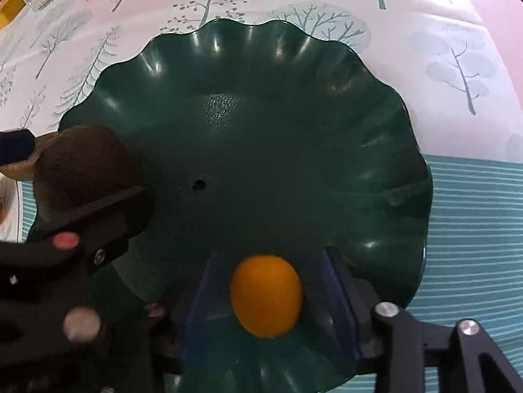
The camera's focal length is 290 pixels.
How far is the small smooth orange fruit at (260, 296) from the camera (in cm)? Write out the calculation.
Real span: about 3.1 cm
Edge pixels: (229, 296), (303, 296)
Span in the image = 303 - 229 = 74 px
Distance = focal length * real span / span in the image = 290 * 3.1 / 74 = 12.1 cm
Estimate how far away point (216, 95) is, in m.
0.18
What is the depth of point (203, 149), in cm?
16.7
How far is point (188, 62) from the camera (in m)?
0.19
